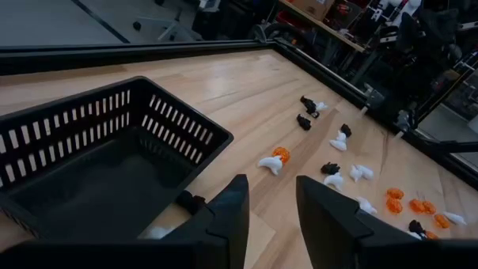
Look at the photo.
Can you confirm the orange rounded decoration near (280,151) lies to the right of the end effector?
Yes.
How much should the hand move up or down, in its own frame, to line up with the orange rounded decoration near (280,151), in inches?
3 down
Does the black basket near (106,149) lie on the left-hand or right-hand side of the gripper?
left
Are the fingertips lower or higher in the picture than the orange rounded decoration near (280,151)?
Lower.
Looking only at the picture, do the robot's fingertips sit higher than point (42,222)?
Yes.
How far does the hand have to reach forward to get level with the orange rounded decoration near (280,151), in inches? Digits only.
9
